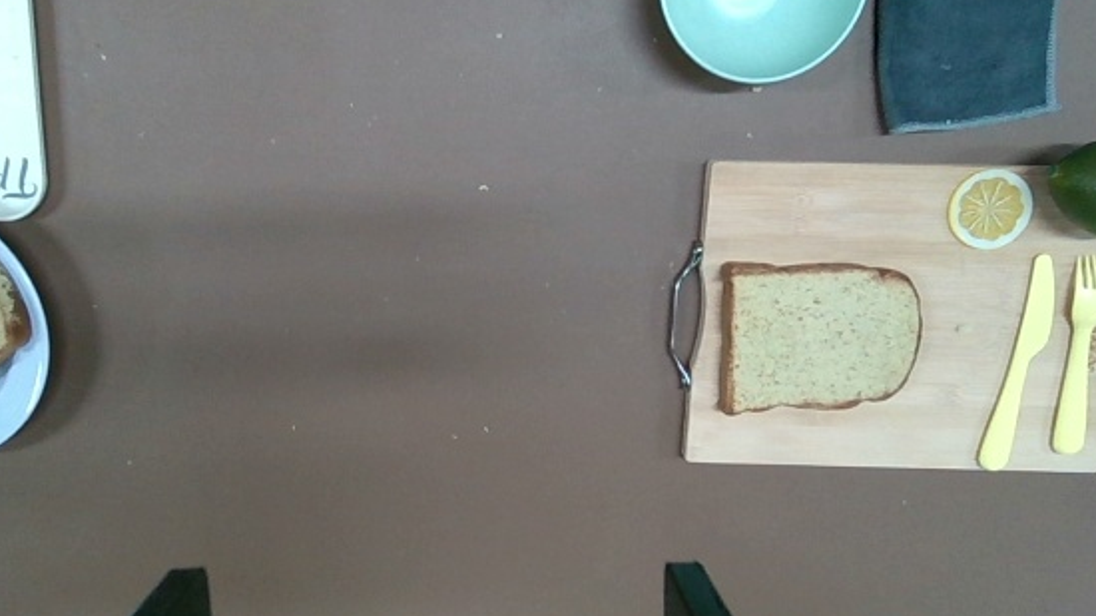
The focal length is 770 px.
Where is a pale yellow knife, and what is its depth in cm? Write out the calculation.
Pixel: (1037, 313)
Opposite edges: (992, 468), (1052, 264)
Apparent span = sqrt((1052 - 992)^2 + (468 - 264)^2) = 213 px
True span: about 16.5 cm
Distance from the camera = focal length * true span / apparent span = 770 * 16.5 / 213 = 59.6 cm
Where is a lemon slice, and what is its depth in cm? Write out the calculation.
Pixel: (993, 204)
Opposite edges: (949, 209), (1033, 209)
Apparent span = 1033 - 949 = 84 px
True span: about 6.0 cm
Distance from the camera = focal length * true span / apparent span = 770 * 6.0 / 84 = 55.0 cm
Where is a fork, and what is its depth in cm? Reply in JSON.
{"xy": [1091, 302], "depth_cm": 56.4}
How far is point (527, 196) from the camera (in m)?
0.574
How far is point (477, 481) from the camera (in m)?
0.633
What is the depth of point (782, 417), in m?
0.604
